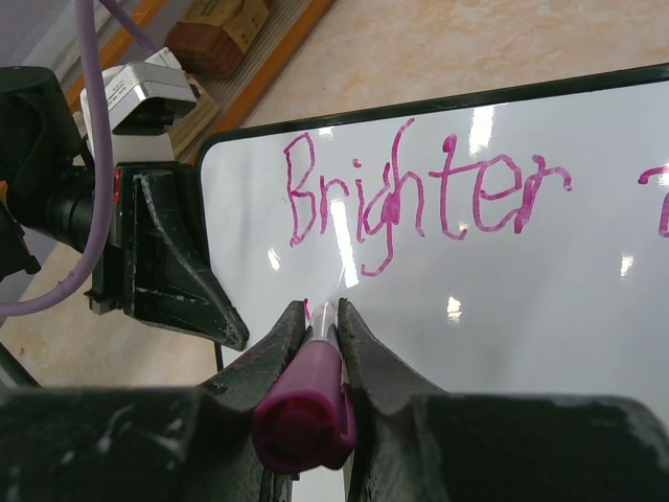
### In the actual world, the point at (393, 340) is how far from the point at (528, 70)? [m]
Roughly 0.333 meters

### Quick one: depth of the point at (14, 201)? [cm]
Roughly 26.7 centimeters

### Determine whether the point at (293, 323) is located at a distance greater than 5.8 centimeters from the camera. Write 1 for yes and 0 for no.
1

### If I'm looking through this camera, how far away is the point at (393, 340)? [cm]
Roughly 20.5 centimeters

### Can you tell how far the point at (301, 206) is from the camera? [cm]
Roughly 22.1 centimeters

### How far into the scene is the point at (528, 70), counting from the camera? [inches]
Roughly 15.5 inches

